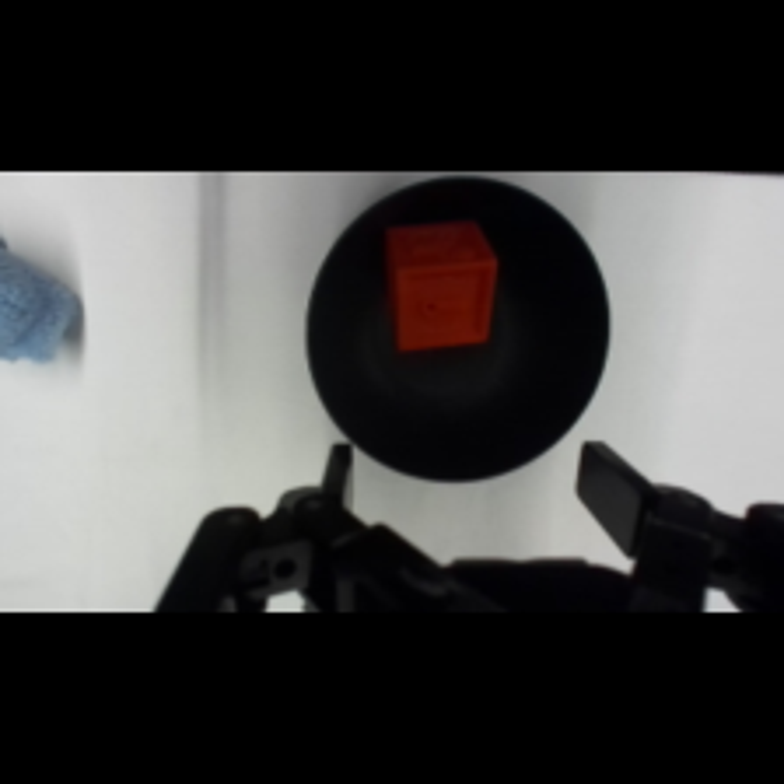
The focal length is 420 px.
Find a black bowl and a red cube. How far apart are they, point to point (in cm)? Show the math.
Black bowl: pixel (355, 393), depth ≈ 27.6 cm
Red cube: pixel (442, 285), depth ≈ 22.8 cm
Gap in the image plane ≈ 7.8 cm
Depth gap = 27.6 - 22.8 = 4.8 cm
Straight-line distance = √(gap in the image plane² + depth gap²) = √(7.8² + 4.8²) = 9.2 cm
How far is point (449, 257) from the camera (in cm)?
22.7
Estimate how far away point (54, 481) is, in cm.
31.1
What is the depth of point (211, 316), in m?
0.295
